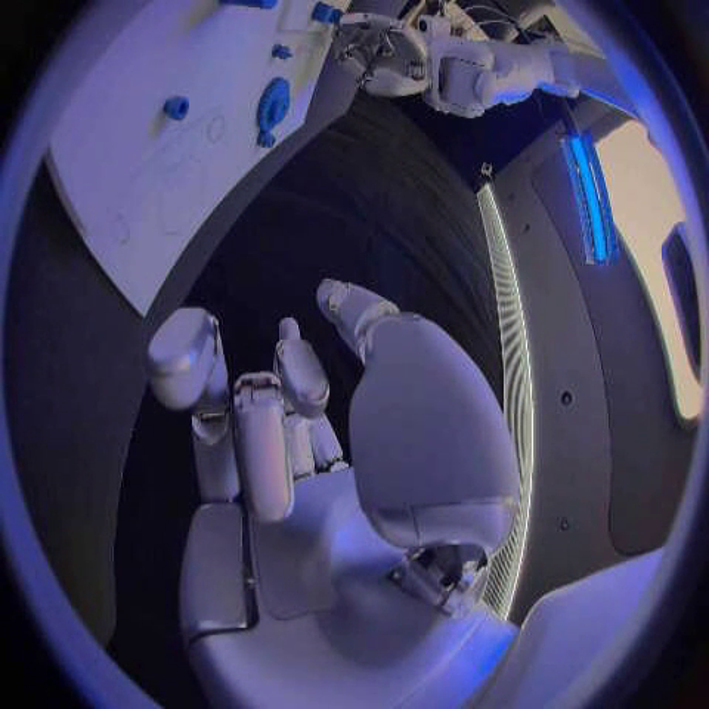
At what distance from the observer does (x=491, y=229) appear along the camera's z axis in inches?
74.47

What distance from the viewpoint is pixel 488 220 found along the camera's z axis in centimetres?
194.8

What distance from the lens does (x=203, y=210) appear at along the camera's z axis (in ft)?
0.54

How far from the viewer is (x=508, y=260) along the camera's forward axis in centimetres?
161.4

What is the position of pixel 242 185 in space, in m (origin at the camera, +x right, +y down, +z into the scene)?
(-0.154, -0.193, 0.224)

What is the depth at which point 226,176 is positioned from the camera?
17.6cm

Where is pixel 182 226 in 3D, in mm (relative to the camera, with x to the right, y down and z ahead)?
(-170, -103, 144)

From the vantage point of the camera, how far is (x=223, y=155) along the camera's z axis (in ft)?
0.49

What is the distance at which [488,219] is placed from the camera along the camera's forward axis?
76.93 inches

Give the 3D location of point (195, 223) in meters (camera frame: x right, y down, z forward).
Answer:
(-0.171, -0.115, 0.164)

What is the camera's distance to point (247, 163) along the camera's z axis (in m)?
0.20

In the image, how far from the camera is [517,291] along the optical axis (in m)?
1.48
